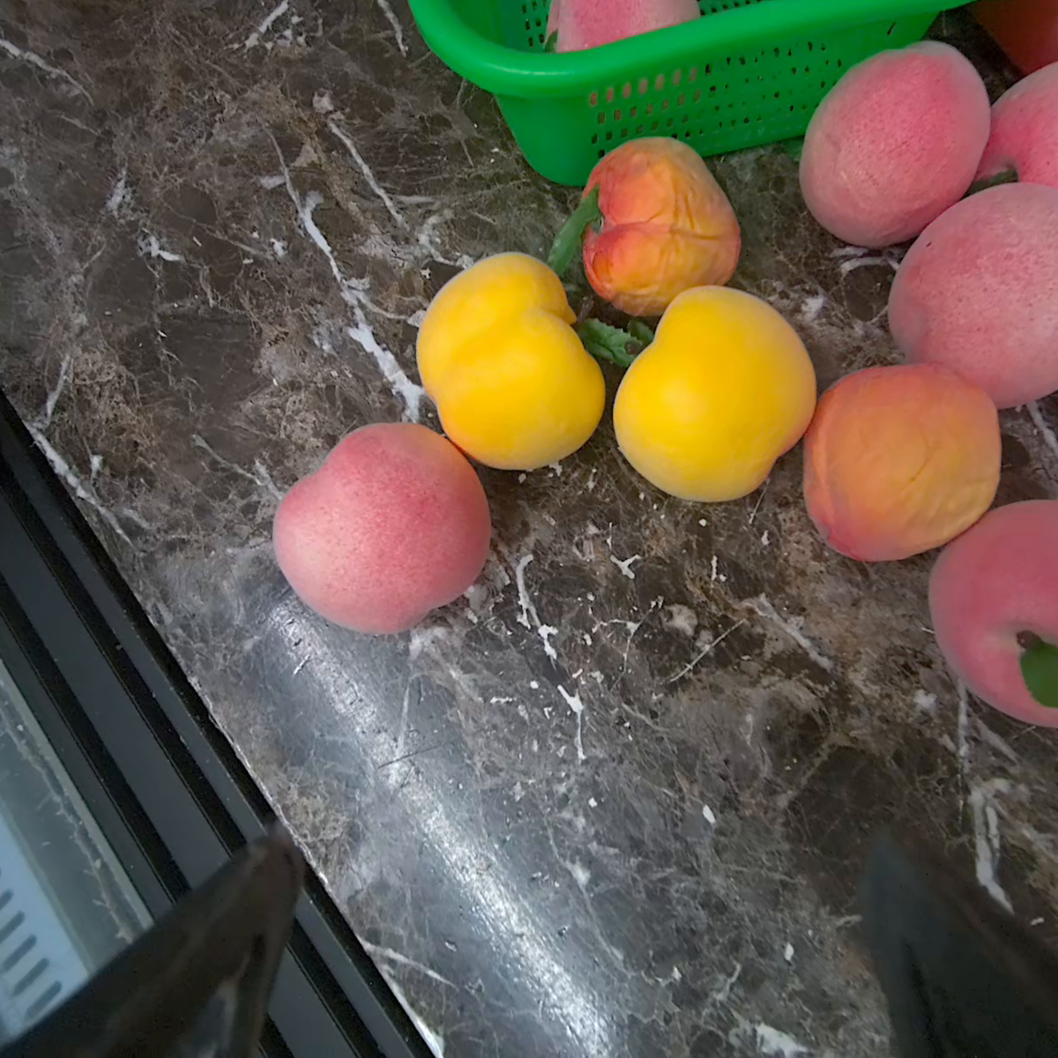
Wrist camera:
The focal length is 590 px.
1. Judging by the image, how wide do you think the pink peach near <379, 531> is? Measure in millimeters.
approximately 80 mm
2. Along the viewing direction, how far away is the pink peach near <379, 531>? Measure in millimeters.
approximately 216 mm
